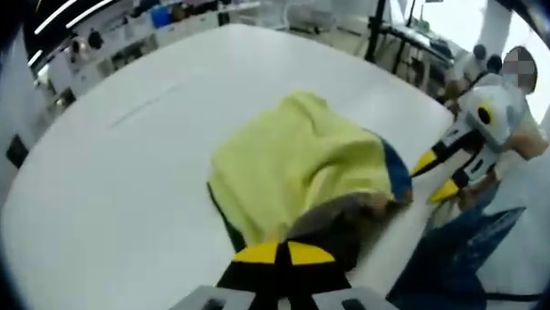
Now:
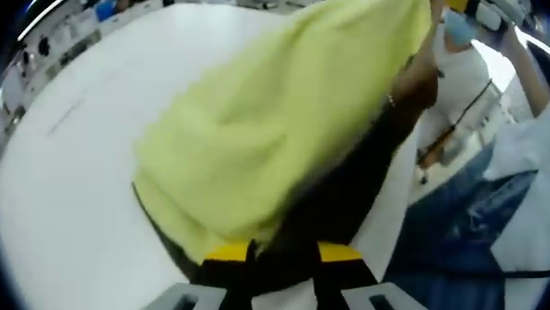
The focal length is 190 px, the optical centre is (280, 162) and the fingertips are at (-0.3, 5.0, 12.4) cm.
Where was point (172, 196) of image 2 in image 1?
[239, 199]
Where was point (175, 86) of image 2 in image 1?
[239, 106]
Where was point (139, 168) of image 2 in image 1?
[214, 171]
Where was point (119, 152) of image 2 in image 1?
[194, 156]
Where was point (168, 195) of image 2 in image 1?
[237, 197]
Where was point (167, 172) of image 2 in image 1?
[236, 178]
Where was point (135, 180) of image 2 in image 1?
[210, 180]
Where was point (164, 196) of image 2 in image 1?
[234, 198]
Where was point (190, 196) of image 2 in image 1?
[252, 201]
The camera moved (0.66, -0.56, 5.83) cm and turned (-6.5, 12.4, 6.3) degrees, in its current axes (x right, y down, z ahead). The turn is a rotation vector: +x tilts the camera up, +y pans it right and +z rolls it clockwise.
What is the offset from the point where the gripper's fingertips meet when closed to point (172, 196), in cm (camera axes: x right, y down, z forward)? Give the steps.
In image 1: (239, 199)
Lens distortion: too large to triangulate
Depth by eye ~ 13.6 cm
Right of the camera ~ -8.9 cm
Down from the camera ~ 2.9 cm
Offset = (right, down, depth) - fingertips = (-8.9, 2.9, 13.6) - (-0.3, 5.0, 12.4) = (-8.6, -2.1, 1.2) cm
Would closing now pinch that exact spot? no
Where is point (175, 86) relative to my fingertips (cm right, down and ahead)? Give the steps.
In image 1: (239, 106)
Lens distortion: too large to triangulate
Depth by eye ~ 23.4 cm
Right of the camera ~ -15.7 cm
Down from the camera ~ -11.3 cm
Offset = (right, down, depth) - fingertips = (-15.7, -11.3, 23.4) - (-0.3, 5.0, 12.4) = (-15.4, -16.3, 11.0) cm
Would closing now pinch that exact spot? no
